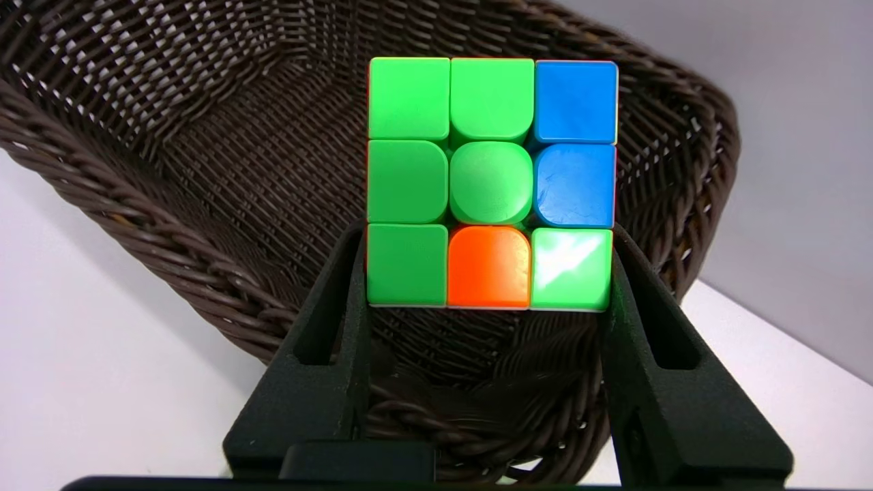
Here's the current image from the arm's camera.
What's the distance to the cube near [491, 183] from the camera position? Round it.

11 centimeters.

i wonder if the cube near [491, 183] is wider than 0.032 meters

No.

